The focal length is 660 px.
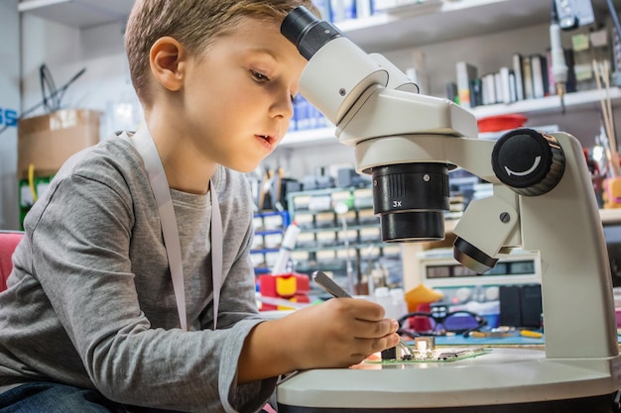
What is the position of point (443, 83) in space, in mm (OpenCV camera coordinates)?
(565, -520, 2773)

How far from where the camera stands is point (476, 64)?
8.93ft

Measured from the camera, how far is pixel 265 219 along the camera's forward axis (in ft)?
8.52

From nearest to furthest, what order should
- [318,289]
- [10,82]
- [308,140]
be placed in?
[318,289], [308,140], [10,82]

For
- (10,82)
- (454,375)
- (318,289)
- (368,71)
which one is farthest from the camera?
(10,82)

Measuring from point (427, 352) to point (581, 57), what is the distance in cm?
205

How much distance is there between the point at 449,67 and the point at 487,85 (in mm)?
344

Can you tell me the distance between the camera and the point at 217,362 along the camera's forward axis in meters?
0.51

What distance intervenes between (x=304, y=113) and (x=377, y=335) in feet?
7.48

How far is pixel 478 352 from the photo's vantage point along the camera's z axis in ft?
1.96

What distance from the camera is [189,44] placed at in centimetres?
75

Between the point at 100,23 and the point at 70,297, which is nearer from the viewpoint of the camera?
the point at 70,297

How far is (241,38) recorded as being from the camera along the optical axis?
0.71 metres

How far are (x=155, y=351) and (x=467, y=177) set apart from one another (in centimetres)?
185

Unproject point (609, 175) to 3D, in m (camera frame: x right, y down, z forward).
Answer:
(0.95, -0.10, 2.07)

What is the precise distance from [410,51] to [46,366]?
2.42 meters

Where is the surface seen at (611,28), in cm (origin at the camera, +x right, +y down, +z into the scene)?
(113, -67, 247)

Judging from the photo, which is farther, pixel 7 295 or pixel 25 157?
pixel 25 157

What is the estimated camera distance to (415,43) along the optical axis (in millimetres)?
2801

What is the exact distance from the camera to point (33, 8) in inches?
123

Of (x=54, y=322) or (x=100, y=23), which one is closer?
(x=54, y=322)

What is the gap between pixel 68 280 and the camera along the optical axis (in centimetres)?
59

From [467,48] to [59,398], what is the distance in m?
2.45
